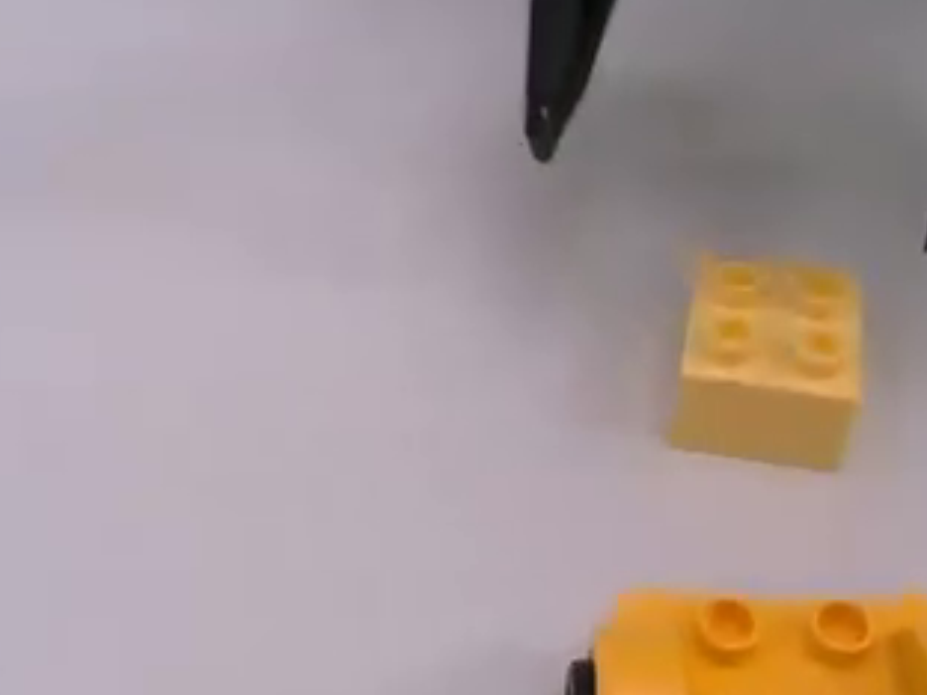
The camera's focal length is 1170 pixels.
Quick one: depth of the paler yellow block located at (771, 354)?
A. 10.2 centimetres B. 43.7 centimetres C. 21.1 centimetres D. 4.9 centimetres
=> C
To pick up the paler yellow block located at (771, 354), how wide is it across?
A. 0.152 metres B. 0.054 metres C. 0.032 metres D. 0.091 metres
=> C
